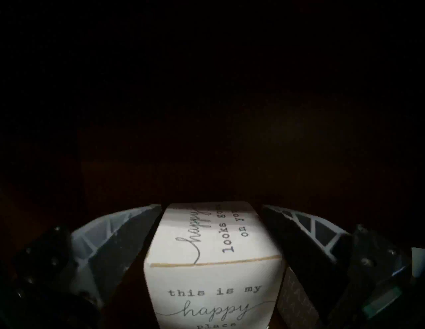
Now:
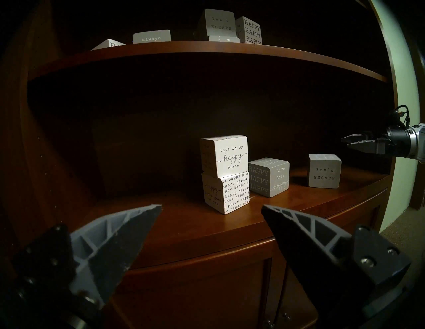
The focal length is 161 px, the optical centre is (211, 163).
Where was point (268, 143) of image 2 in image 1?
[345, 199]
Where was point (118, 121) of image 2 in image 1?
[104, 134]
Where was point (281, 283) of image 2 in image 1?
out of view
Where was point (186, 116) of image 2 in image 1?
[196, 135]
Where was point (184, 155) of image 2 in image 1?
[188, 197]
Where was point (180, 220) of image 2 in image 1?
out of view
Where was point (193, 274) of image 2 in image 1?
out of view
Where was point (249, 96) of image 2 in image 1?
[322, 106]
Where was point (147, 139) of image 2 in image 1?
[136, 165]
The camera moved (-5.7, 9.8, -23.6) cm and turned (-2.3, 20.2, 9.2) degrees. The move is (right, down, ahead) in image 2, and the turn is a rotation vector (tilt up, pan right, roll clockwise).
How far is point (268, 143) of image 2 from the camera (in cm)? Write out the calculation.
Match in image 1: (345, 199)
Lens distortion: too large to triangulate
Estimated depth: about 59.1 cm
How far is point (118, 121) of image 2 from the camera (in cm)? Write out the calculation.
Match in image 1: (104, 134)
Lens distortion: too large to triangulate
Estimated depth: about 45.9 cm
